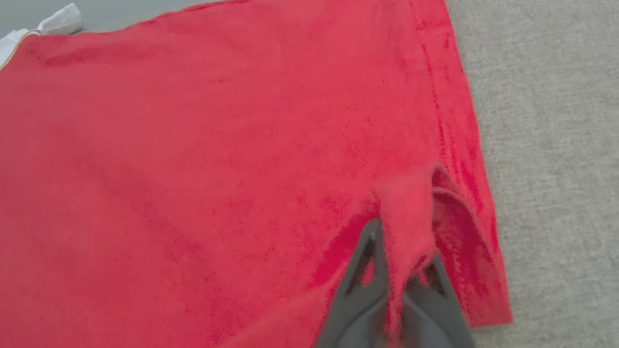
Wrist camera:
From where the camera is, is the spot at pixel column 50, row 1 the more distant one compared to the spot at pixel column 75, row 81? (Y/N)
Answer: Y
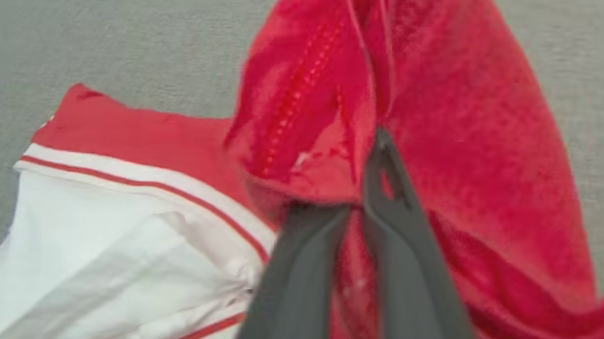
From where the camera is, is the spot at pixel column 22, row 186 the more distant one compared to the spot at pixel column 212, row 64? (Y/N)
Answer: N
